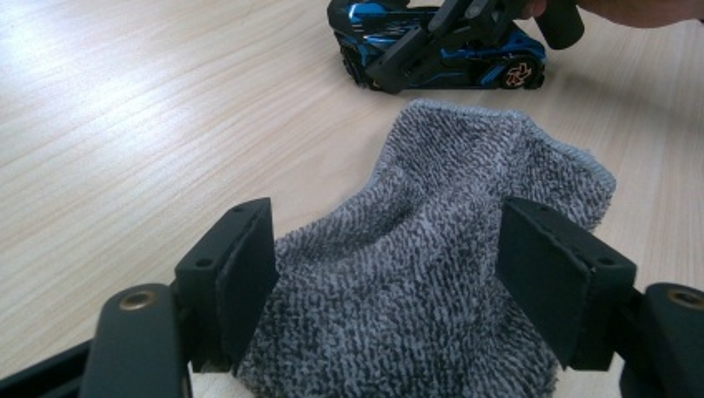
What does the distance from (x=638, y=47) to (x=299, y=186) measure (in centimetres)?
31.7

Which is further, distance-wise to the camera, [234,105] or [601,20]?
[601,20]

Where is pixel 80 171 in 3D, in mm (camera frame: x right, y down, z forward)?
(-129, -13, 169)

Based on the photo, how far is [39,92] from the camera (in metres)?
0.202

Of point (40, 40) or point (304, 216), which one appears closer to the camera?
point (304, 216)

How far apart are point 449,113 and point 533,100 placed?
11.6cm

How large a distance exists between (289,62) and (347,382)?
8.32 inches

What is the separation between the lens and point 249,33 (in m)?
0.263

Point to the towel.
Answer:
(432, 274)

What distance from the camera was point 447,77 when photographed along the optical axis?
230 mm

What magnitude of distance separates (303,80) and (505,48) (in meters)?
0.130

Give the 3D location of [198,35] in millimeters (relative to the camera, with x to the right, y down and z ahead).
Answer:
(-110, -117, 256)

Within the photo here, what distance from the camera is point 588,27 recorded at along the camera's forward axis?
1.041 ft

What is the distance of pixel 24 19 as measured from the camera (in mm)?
249

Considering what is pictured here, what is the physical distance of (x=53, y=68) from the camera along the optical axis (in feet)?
0.712

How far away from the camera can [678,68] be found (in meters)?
0.281

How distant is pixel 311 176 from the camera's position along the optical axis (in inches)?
7.07

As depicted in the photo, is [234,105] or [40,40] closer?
[234,105]
